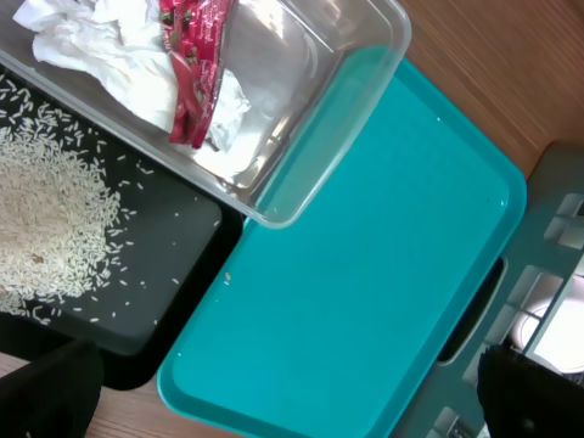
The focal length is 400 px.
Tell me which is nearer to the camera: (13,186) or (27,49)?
(27,49)

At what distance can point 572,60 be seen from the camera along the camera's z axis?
0.487 m

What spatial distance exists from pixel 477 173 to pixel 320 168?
10.49 inches

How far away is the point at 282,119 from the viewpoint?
368mm

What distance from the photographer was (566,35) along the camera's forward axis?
1.560ft

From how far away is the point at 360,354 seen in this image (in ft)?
1.516

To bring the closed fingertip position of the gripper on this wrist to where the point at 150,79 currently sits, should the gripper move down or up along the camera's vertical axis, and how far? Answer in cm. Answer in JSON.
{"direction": "up", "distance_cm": 13.4}

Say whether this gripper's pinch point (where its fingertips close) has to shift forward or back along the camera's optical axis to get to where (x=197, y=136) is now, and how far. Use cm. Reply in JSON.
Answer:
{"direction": "forward", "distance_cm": 19.5}

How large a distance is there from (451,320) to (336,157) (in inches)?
12.37

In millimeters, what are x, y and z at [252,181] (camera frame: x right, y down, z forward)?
(-37, -35, 369)

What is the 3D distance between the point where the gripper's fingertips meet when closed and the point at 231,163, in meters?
0.280

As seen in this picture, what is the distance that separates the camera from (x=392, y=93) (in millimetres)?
405

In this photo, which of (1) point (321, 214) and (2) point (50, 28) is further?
(1) point (321, 214)

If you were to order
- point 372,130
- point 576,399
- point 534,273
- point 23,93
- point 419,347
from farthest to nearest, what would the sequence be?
point 419,347
point 534,273
point 372,130
point 23,93
point 576,399

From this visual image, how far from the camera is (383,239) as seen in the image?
43.9cm

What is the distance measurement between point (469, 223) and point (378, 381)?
0.221 metres

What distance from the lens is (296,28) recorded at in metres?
0.355

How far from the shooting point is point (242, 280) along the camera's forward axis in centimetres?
39.1

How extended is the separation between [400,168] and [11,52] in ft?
1.158

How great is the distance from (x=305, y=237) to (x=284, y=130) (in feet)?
0.361

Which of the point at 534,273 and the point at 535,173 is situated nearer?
the point at 534,273

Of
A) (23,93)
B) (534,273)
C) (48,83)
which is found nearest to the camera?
(48,83)

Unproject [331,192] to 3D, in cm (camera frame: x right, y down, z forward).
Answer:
(4.0, -2.7, 40.5)

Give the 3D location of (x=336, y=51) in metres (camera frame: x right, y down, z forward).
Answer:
(0.041, -0.156, 0.368)

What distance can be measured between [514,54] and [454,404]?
411 millimetres

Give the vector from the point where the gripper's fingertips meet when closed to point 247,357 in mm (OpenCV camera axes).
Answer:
(-45, 110, 315)

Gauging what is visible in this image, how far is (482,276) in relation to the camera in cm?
48.5
